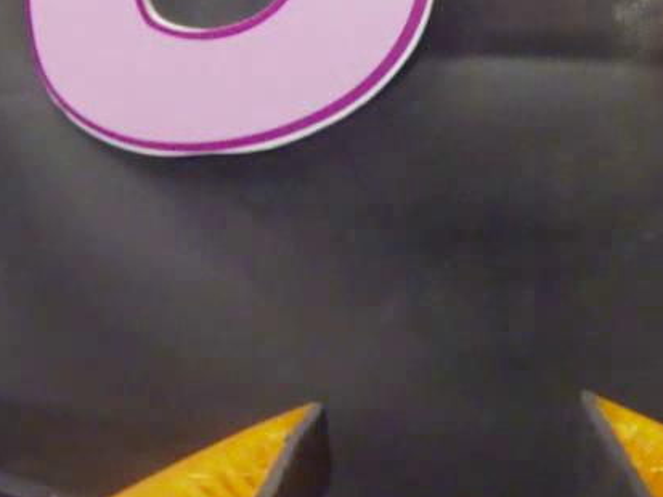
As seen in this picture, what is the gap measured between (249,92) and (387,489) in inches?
13.08

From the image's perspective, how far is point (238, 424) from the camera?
0.36 meters

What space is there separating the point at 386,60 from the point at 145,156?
5.95 inches

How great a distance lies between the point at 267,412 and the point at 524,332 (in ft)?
0.61

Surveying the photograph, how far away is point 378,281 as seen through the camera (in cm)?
28.8

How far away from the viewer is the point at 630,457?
0.10 meters

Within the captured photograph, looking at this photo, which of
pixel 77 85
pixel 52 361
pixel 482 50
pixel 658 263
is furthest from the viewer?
pixel 52 361

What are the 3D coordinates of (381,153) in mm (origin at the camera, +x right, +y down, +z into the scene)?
(24, -54, 254)

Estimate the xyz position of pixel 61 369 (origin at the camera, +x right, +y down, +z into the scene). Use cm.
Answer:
(-23.2, 11.6, 38.9)

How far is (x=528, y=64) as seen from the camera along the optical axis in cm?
21.8

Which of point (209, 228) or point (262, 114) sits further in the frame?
point (209, 228)

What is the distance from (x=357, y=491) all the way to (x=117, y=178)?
30.8cm

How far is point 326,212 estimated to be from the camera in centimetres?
27.6

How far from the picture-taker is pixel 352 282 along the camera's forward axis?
0.29 meters

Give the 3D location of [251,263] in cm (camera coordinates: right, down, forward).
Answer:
(-4.7, 1.0, 30.1)

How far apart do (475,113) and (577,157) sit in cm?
5.7

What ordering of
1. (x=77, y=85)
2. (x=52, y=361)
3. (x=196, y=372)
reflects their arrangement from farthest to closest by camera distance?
(x=52, y=361) > (x=196, y=372) > (x=77, y=85)

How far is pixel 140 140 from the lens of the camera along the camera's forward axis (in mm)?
283

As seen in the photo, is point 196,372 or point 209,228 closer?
point 209,228

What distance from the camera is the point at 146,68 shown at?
26.3cm

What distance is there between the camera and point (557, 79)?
218mm
